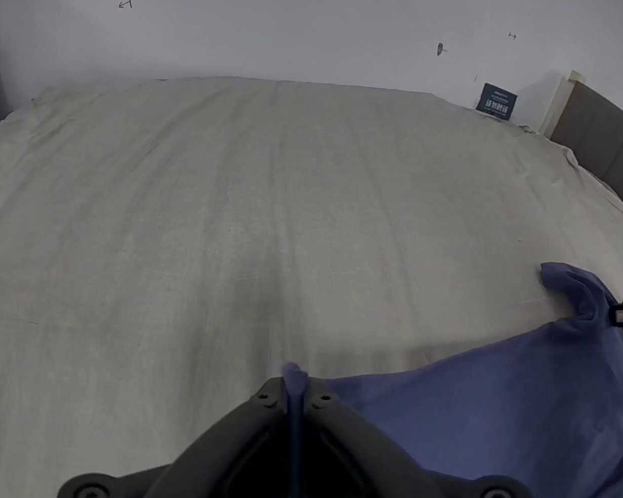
Is point <86, 164> at less than 16 cm from the camera?
no

Give me the range from the camera to point <478, 217>. Measure in cm. Digits only.
38.0

What is the direct line distance between point <303, 240> and point <267, 227>? Measure in cm. Digits only.
4.0

